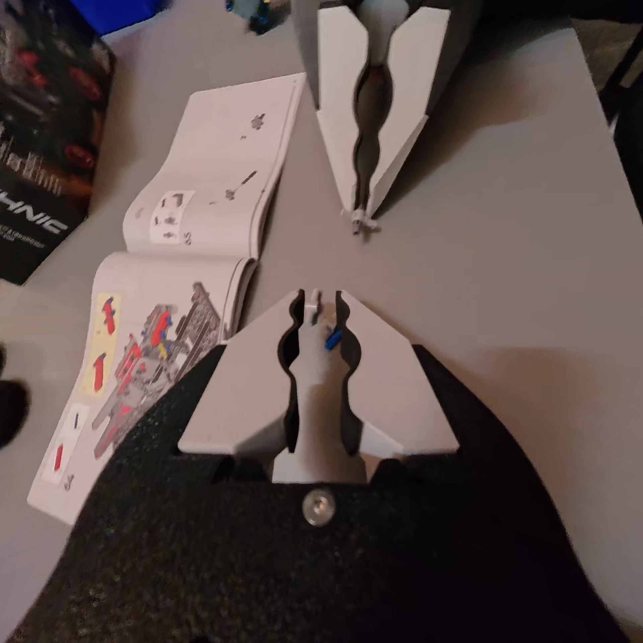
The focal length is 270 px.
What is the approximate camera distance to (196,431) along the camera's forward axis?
6.7cm

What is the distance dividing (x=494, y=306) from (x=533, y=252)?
0.131 feet

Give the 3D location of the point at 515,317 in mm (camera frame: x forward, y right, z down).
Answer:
(147, 105, -2)

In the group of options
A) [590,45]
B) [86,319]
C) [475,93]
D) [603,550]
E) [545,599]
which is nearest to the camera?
[545,599]

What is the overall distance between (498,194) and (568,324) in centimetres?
8.8

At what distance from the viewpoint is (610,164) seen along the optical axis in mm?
157

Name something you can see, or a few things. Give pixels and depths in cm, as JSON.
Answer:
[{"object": "open instruction booklet", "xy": [208, 174], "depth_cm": 23.6}, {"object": "connector", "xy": [362, 221], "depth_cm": 17.4}, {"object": "black box", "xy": [34, 139], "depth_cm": 23.5}]

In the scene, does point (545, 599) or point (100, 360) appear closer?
point (545, 599)

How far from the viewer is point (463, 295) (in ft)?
0.514

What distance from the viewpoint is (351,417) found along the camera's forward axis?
72 mm

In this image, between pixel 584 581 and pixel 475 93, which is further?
pixel 475 93

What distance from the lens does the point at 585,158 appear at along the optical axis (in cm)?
16.2

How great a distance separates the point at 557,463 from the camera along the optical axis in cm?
12.4

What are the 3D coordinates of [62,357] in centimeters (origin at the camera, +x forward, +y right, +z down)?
(22.0, -21.1, 3.0)

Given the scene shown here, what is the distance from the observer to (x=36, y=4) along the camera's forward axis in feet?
0.851

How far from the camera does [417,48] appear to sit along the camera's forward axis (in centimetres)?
13.5

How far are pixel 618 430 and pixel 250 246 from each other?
0.226m

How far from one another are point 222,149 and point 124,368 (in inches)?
8.06
